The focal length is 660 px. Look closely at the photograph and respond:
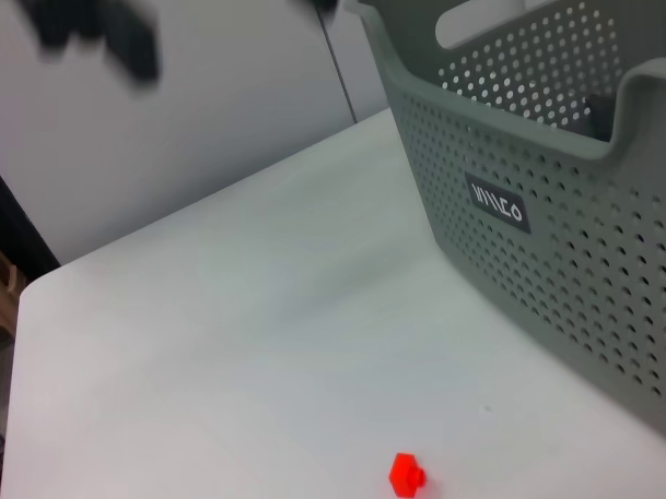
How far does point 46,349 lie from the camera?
59.6cm

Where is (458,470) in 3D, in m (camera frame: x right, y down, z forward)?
(0.064, 0.112, 0.335)

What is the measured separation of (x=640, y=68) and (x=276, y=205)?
507 millimetres

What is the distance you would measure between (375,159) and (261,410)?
341mm

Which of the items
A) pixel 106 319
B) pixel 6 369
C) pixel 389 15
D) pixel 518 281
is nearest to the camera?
pixel 518 281

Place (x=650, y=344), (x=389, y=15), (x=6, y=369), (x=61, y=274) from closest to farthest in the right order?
(x=650, y=344) < (x=389, y=15) < (x=61, y=274) < (x=6, y=369)

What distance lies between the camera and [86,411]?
0.497 m

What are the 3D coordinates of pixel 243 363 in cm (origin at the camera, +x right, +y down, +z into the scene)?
(-6.4, 8.2, 47.7)

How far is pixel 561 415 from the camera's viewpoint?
341mm

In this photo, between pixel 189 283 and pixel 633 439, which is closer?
pixel 633 439

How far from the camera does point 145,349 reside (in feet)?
1.768

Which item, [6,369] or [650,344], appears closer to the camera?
[650,344]

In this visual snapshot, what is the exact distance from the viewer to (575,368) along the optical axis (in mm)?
350

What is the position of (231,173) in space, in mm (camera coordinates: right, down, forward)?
(-123, -92, 803)

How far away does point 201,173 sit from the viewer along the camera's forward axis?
0.793 metres

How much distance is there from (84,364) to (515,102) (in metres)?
0.407

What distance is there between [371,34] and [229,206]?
36.6 centimetres

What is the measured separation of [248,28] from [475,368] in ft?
1.635

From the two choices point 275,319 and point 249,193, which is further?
point 249,193

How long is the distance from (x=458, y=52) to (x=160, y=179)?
421 mm

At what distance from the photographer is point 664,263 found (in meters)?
0.240

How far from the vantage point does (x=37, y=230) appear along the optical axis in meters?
0.768

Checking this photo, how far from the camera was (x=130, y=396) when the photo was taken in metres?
0.492
